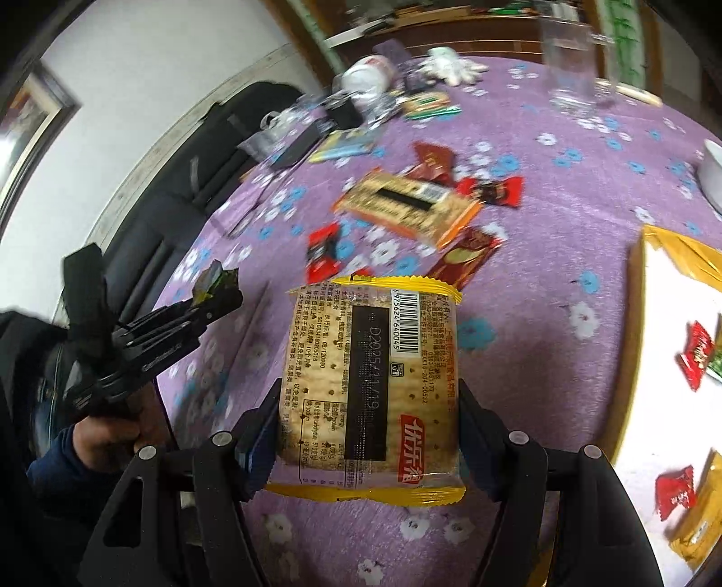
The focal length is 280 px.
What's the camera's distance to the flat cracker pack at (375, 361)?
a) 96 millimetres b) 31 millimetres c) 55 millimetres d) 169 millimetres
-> a)
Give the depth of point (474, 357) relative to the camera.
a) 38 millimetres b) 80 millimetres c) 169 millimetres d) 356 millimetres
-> c)
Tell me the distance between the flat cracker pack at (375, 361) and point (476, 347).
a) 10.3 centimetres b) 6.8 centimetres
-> a)
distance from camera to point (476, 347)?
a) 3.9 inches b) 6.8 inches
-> b)
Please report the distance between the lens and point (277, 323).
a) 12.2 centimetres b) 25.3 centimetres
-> b)
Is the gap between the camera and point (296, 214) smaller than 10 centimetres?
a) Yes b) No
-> b)
